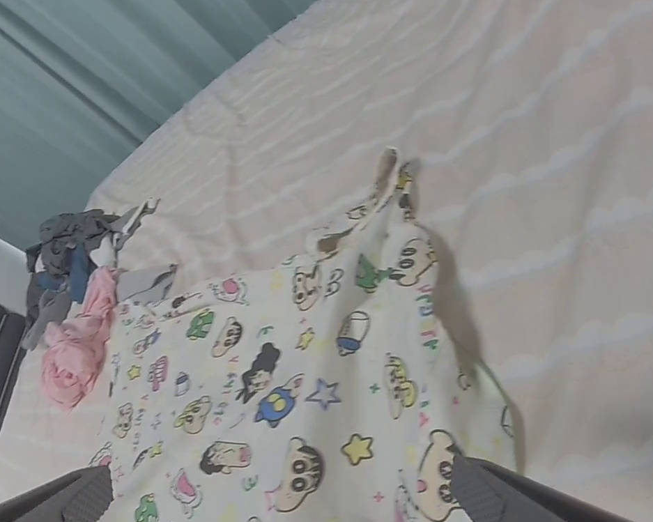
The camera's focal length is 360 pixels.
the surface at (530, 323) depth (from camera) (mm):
243
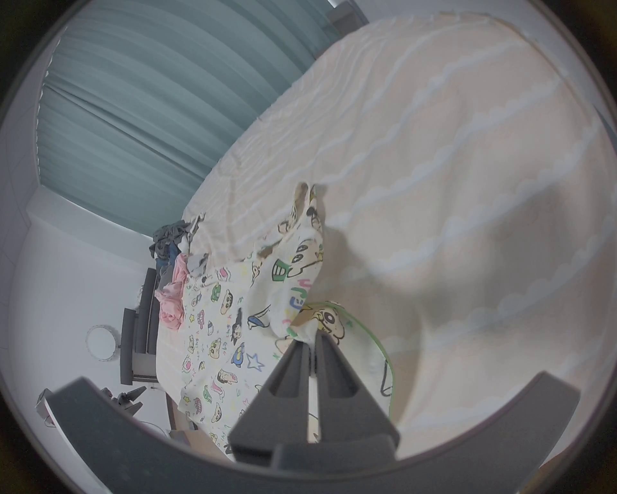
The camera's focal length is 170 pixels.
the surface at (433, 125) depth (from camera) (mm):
127
